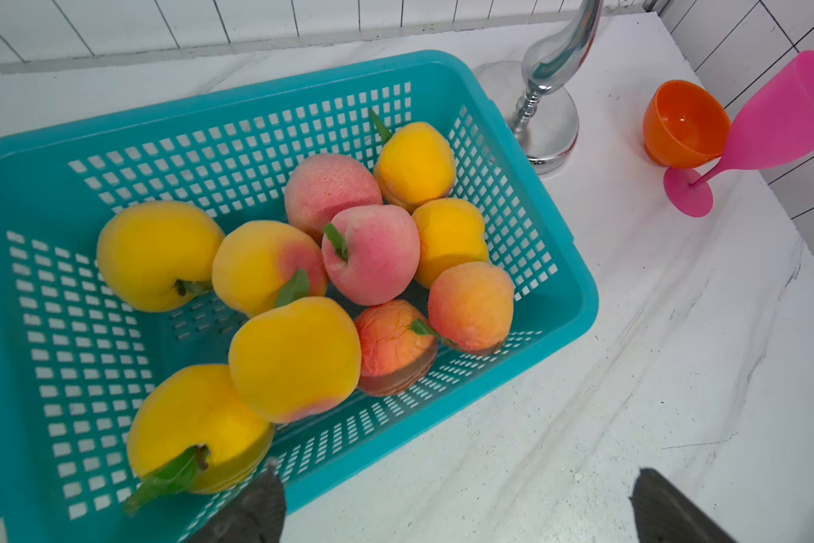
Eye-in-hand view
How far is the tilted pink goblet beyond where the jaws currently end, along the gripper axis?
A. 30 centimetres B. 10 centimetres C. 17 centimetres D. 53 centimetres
A.
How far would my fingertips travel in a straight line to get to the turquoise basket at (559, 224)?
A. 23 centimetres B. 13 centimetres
A.
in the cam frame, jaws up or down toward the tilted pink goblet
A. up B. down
A.
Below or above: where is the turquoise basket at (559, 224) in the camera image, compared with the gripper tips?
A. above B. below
A.
